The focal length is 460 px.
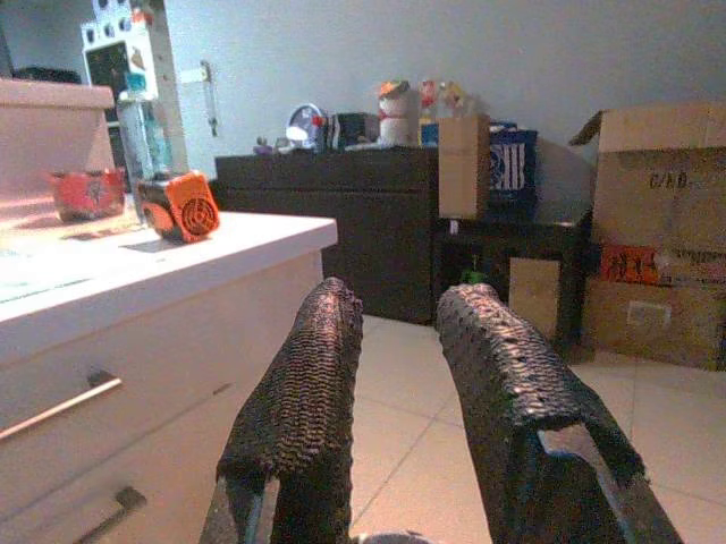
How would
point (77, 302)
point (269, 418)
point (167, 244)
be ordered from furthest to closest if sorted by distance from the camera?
point (167, 244) > point (77, 302) > point (269, 418)

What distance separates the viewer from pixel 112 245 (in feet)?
1.925

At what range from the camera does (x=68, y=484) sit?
400 mm

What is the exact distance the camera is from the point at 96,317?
0.400 m

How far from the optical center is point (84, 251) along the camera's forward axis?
21.29 inches

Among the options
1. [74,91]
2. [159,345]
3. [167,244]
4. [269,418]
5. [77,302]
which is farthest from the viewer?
[74,91]

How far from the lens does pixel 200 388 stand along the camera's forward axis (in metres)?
0.507

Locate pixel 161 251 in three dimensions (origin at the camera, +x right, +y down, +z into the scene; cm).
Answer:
(-23.9, -2.3, 53.9)

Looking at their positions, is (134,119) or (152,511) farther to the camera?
(134,119)

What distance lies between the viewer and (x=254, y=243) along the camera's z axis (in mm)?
560

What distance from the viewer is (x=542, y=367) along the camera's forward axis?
6.5cm

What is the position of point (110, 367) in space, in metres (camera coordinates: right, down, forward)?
(-0.232, 0.088, 0.418)

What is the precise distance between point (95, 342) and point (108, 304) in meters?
0.035

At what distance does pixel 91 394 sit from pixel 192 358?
0.116 metres

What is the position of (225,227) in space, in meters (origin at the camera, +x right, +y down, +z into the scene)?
(-0.205, -0.063, 0.670)

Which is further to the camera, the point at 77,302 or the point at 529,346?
the point at 77,302

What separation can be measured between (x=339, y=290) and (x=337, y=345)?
0.089ft

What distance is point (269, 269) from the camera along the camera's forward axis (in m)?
0.579

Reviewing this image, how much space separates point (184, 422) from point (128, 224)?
375mm

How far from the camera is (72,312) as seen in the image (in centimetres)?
38.2

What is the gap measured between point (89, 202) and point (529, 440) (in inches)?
34.61

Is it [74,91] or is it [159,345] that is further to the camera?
[74,91]

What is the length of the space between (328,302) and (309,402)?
0.025 metres
